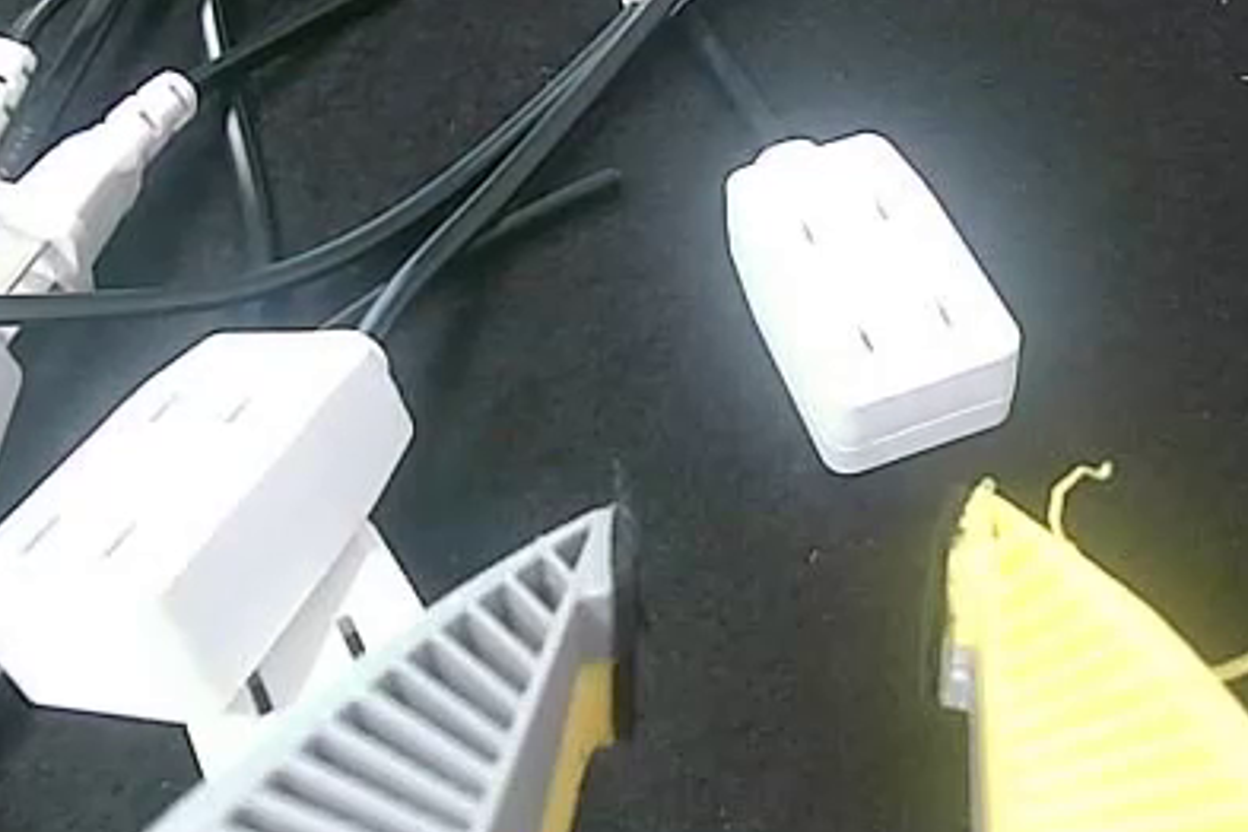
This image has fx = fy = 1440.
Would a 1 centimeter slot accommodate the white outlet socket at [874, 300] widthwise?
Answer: No.
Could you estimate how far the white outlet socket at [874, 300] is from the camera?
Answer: Around 205 millimeters.
